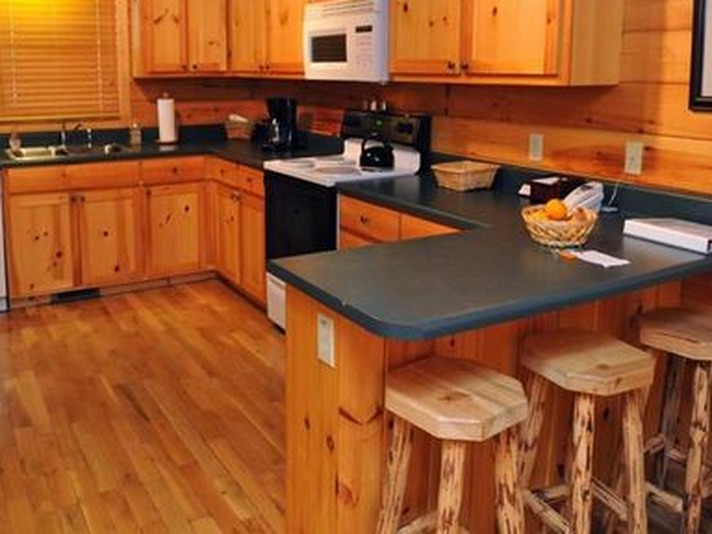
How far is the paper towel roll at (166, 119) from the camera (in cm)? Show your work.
Opposite edges: (164, 95), (167, 144)
Physical size ≈ 33.9 cm
Size in the image = √((167 − 164)² + (144 − 95)²) = 49 px
Focal length ≈ 730 px
Depth = focal length × physical size / size in the image = 730 × 33.9 / 49 = 505.0 cm
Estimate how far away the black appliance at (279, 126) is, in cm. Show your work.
Opposite edges: (281, 96), (282, 150)
Physical size ≈ 34.2 cm
Size in the image = √((282 − 281)² + (150 − 96)²) = 54 px
Depth = focal length × physical size / size in the image = 730 × 34.2 / 54 = 462.3 cm
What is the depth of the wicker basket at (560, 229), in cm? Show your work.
Opposite edges: (521, 215), (597, 220)
Physical size ≈ 22.5 cm
Size in the image = √((597 − 521)² + (220 − 215)²) = 76 px
Depth = focal length × physical size / size in the image = 730 × 22.5 / 76 = 216.1 cm
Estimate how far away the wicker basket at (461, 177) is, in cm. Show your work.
Opposite edges: (431, 169), (498, 169)
Physical size ≈ 29.6 cm
Size in the image = 498 − 431 = 67 px
Depth = focal length × physical size / size in the image = 730 × 29.6 / 67 = 322.5 cm
